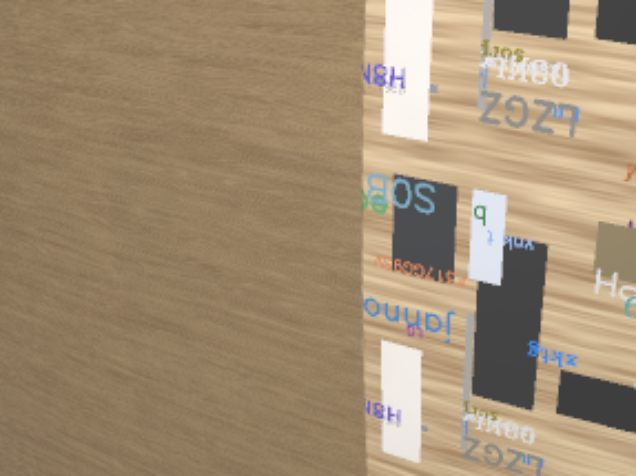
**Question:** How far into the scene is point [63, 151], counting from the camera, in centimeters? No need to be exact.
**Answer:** Roughly 191 centimeters.

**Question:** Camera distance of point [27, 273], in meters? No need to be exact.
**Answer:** Roughly 2.15 meters.

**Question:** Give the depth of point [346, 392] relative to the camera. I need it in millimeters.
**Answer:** Roughly 1700 millimeters.

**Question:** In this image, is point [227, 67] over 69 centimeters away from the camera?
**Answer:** Yes.

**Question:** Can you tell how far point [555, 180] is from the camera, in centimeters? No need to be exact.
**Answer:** Roughly 30 centimeters.

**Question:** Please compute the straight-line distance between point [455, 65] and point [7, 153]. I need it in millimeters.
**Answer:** Roughly 1903 millimeters.

